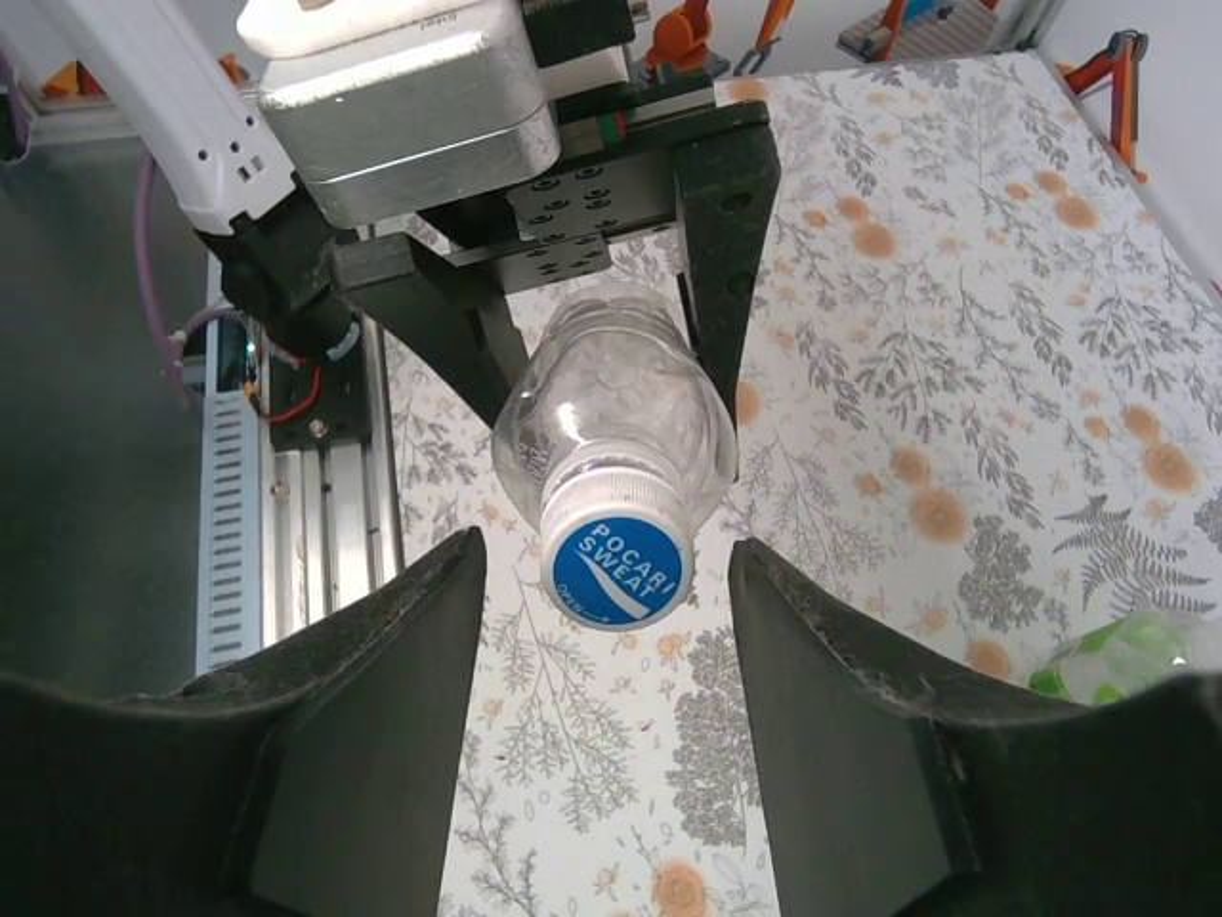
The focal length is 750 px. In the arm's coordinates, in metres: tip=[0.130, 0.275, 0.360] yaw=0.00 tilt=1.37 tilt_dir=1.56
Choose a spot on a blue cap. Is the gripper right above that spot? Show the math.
Blue cap: pixel (615, 564)
Going straight down, the gripper lands at: (605, 552)
Error right in the picture ≈ 0.001 m
Error up in the picture ≈ -0.006 m
Picture right, in the arm's axes = (cos(yaw), sin(yaw)) = (cos(0.00), sin(0.00)) = (1.000, 0.000)
Picture up, in the arm's axes = (-sin(yaw), cos(yaw)) = (0.000, 1.000)
Move = error right × picture right + error up × picture up = 0.001 × (1.000, 0.000) + (-0.006) × (0.000, 1.000) = (0.001, -0.006) m
Target = tip + move = (0.130, 0.275) + (0.001, -0.006) = (0.131, 0.269) m
Distance to move = √(0.001² + (-0.006)²) = 0.006 m
Lined up (within 0.02 m)? 0.006 < 0.02, so yes
